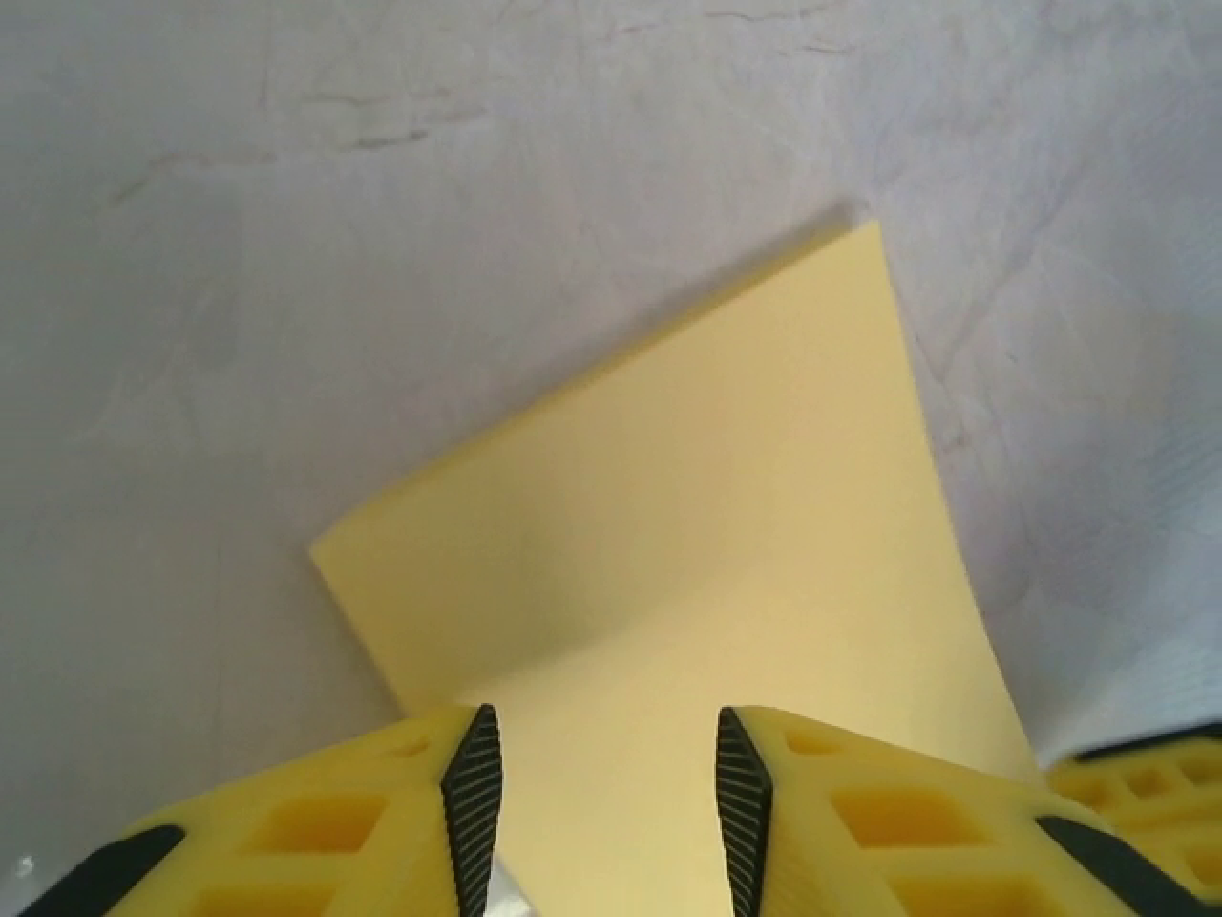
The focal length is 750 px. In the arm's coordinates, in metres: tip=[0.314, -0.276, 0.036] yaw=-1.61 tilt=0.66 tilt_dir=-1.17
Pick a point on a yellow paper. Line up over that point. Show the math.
Yellow paper: pixel (707, 530)
Going straight down, the gripper lands at: (537, 691)
Error right in the picture ≈ 0.030 m
Error up in the picture ≈ 0.019 m
Picture right, in the arm's axes = (cos(yaw), sin(yaw)) = (cos(-1.61), sin(-1.61)) = (-0.039, -0.999)
Picture up, in the arm's axes = (-sin(yaw), cos(yaw)) = (0.999, -0.039)
Move = error right * picture right + error up * picture up = 0.030 * (-0.039, -0.999) + 0.019 * (0.999, -0.039) = (0.018, -0.031) m
Target = tip + move = (0.314, -0.276) + (0.018, -0.031) = (0.332, -0.307) m
Distance to move = sqrt(0.018^2 + (-0.031)^2) = 0.036 m
Lined up already (within 0.02 m)? 0.036 >= 0.02, so no
